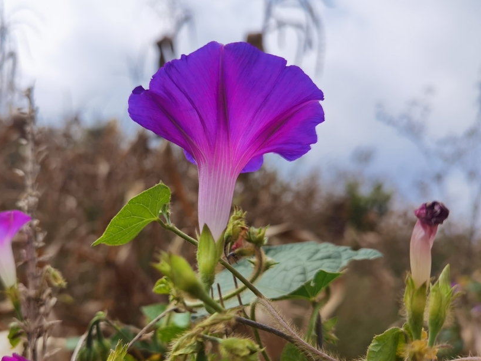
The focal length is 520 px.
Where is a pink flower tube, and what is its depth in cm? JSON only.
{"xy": [230, 117], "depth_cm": 16.0}
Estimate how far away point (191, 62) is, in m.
0.15
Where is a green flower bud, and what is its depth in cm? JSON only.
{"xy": [439, 304], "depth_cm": 15.3}
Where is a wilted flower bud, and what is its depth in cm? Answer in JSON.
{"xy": [425, 239], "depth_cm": 15.8}
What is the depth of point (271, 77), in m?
0.15
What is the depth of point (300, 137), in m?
0.17
